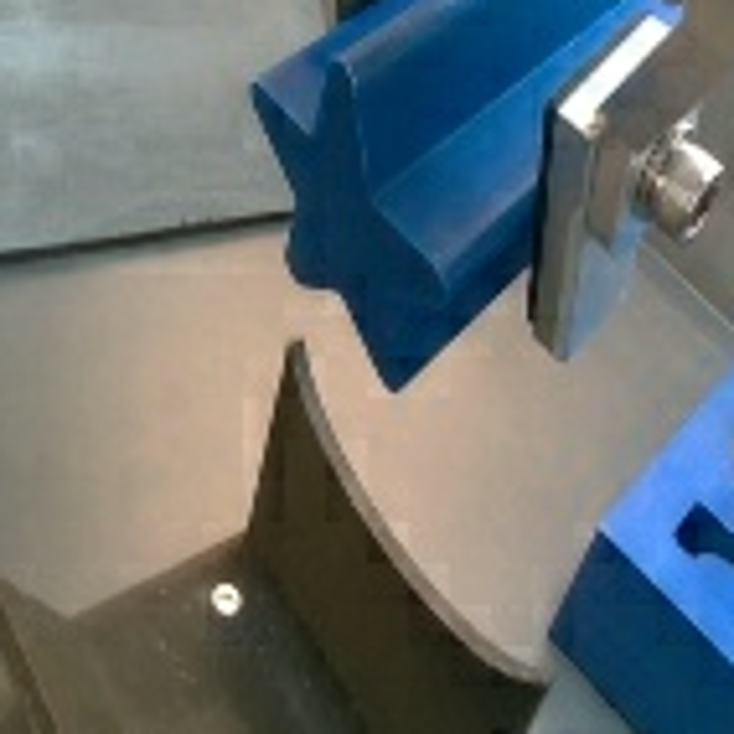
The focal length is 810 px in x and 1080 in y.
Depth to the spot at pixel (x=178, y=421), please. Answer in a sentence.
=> The distance from the camera to the spot at pixel (x=178, y=421) is 35 cm.
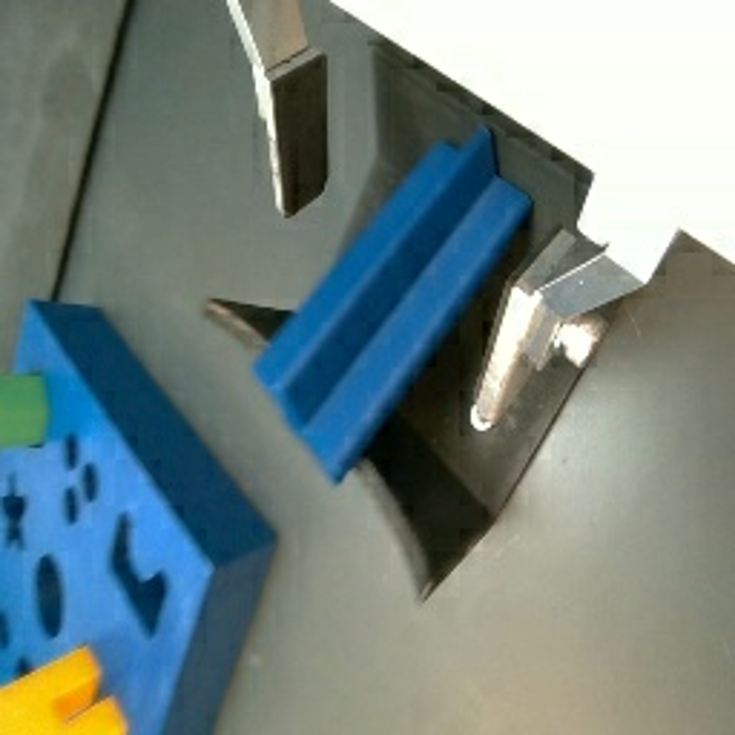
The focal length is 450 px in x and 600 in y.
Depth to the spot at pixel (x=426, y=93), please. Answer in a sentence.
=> The distance from the camera to the spot at pixel (x=426, y=93) is 18 cm.
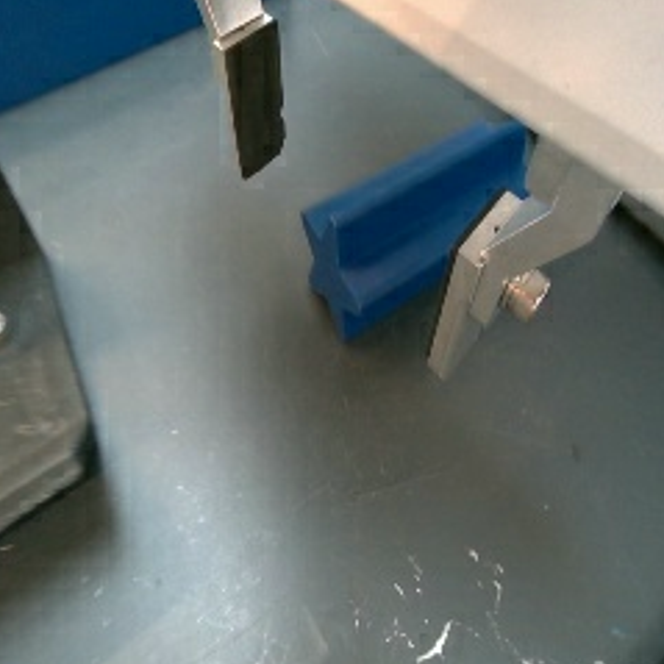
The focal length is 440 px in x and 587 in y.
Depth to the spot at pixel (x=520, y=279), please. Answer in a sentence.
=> The distance from the camera to the spot at pixel (x=520, y=279) is 11 cm.
